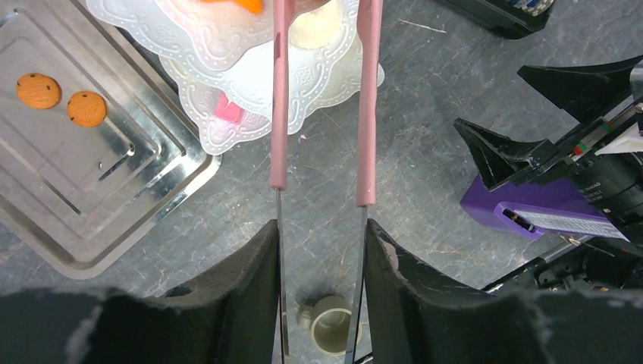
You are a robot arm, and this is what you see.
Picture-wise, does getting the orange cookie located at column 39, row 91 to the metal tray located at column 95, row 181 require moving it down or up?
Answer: down
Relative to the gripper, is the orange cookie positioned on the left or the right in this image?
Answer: left
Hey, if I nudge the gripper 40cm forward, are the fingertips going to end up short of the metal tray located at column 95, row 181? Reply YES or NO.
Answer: NO
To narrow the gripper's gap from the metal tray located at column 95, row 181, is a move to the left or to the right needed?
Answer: left
